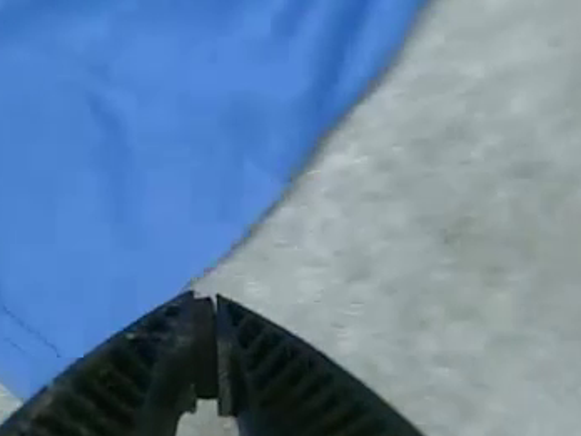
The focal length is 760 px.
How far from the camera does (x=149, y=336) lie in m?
0.12

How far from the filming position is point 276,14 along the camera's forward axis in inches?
8.39

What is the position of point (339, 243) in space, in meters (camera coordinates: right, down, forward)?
(0.016, 0.008, 0.242)

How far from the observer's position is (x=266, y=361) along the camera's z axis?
11.7cm

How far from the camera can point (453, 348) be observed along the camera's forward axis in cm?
26.5

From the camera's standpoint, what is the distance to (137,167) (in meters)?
0.22

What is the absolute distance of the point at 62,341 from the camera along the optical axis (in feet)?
0.77

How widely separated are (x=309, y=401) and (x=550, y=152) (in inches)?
6.60

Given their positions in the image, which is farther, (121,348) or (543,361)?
(543,361)

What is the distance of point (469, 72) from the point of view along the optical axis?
0.23 m

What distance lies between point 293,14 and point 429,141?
0.06 meters

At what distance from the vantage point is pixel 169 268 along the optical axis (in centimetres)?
23.3

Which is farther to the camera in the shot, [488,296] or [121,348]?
[488,296]

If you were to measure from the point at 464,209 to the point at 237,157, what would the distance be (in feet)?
0.25

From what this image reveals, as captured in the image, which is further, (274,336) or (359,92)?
(359,92)

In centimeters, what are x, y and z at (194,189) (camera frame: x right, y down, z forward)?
(-2.9, -0.9, 22.6)

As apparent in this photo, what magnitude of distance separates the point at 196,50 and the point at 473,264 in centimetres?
11.5

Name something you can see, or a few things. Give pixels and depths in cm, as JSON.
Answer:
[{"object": "blue shirt", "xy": [106, 42], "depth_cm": 20.7}]
